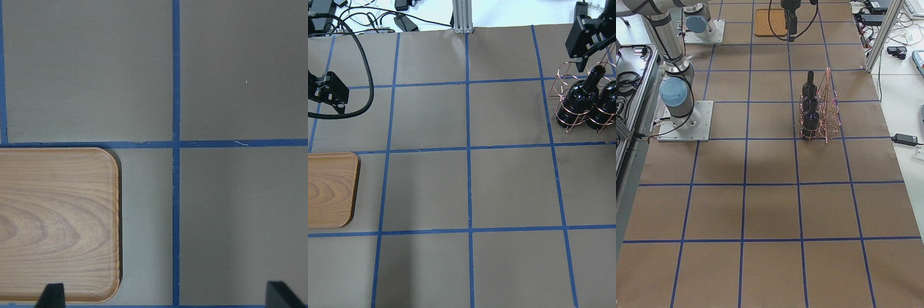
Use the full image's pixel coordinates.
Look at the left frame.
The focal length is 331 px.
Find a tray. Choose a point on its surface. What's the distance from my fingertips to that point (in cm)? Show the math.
Where the fingertips would meet: pixel (163, 290), depth ≈ 16.0 cm
Tray: pixel (15, 224), depth ≈ 48.1 cm
Forward = object depth - fingertip depth = 48.1 - 16.0 = 32.1 cm
Right of the fingertips ≈ -19.0 cm
Down from the fingertips ≈ 1.9 cm
Straight-line distance = √(forward² + right² + down²) = √(32.1² + (-19.0)² + 1.9²) = 37.3 cm
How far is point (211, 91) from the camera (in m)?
0.46
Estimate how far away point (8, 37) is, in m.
0.46
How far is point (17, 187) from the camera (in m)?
0.48
